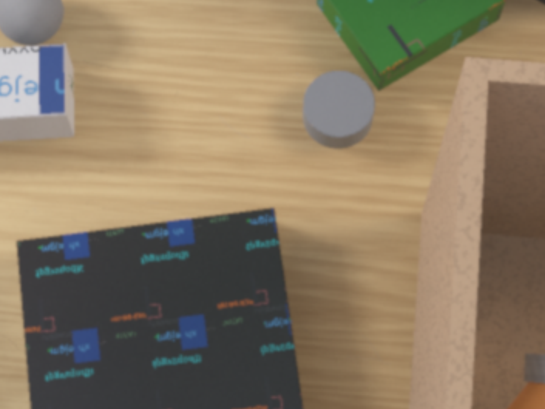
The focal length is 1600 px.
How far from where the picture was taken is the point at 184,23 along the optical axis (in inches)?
36.58

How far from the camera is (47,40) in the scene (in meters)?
0.926

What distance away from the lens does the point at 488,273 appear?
880 mm

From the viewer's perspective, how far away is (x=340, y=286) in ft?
2.890

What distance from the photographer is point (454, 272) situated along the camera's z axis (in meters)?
0.655

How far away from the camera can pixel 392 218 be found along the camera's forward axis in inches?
35.15

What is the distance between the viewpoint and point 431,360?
0.733 meters
